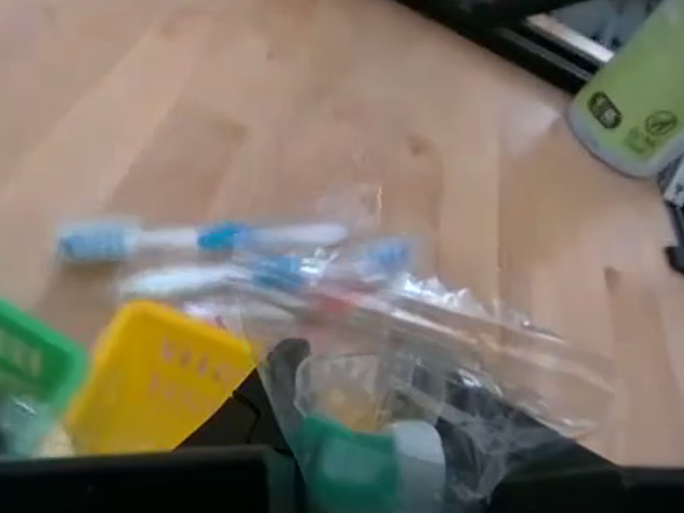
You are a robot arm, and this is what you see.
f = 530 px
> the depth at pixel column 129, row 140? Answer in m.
The z-distance from the camera to pixel column 129, row 140 is 0.293 m.
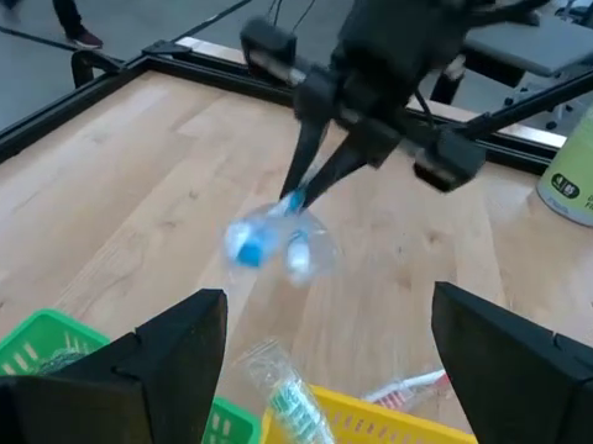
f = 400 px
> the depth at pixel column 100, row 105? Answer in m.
The z-distance from the camera to pixel column 100, row 105 is 0.529 m.
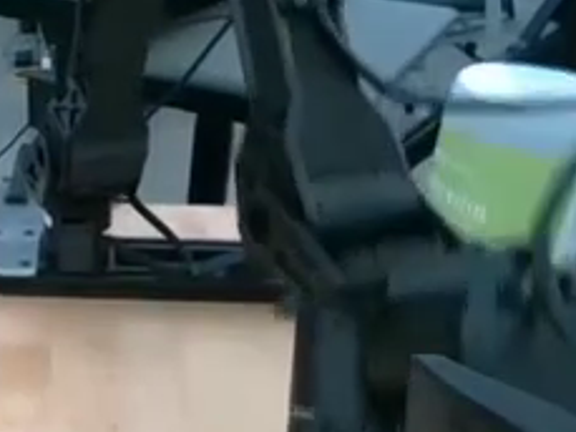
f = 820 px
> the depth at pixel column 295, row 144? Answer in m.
The z-distance from the camera to pixel column 295, row 144 is 0.362 m.
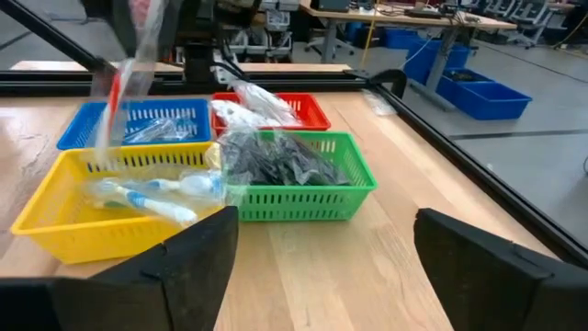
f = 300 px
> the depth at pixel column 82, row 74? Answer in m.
The z-distance from the camera to pixel column 82, row 74 is 0.530 m.
